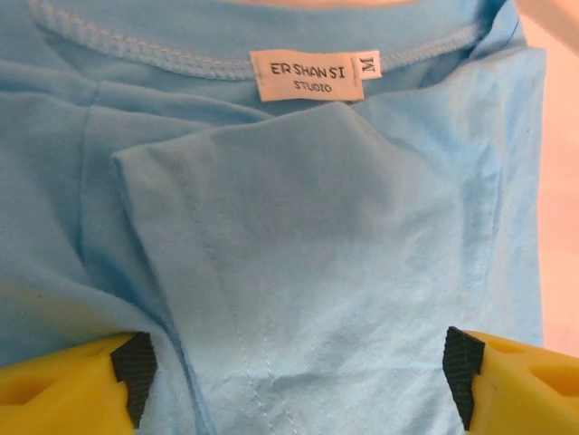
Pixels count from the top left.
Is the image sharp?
It is somewhat soft and grainy, though the larger printed text is still readable.
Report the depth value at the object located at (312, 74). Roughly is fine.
12 cm
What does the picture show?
A light blue garment with a neck label reading "ERSHANSI STUDIO" and a size M tag lies on a pinkish surface, with yellow and black gripper fingers at the lower edges.
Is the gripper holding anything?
The fingers are wide apart with nothing clearly gripped between them, though the left one is against or under a fold of blue fabric.
